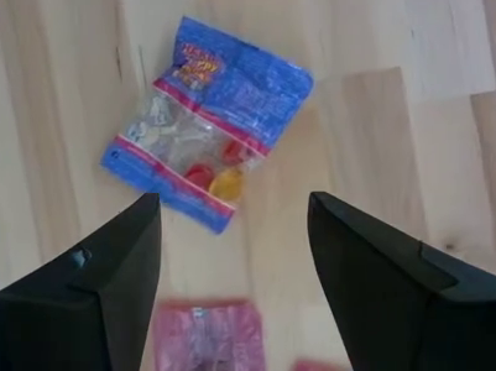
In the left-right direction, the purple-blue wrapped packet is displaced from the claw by 0.011 meters to the left.
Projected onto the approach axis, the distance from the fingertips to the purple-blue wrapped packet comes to 0.096 meters.
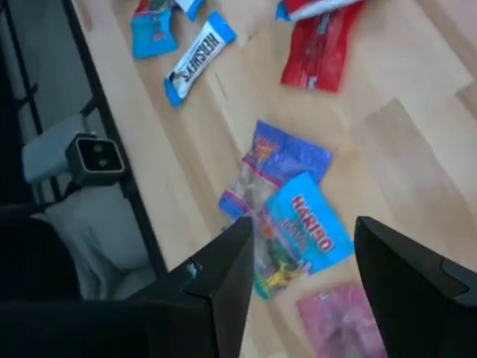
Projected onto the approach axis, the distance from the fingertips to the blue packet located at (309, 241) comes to 0.121 meters.
